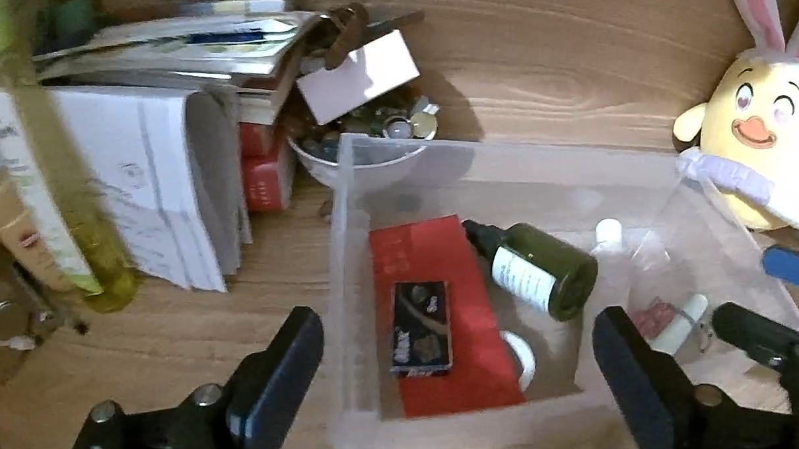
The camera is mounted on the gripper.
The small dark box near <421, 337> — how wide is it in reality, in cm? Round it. 3 centimeters
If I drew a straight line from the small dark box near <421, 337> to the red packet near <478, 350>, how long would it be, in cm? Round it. 3 centimeters
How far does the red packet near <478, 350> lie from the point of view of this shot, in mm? 185 millimeters
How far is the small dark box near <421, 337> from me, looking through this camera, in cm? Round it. 18 centimeters
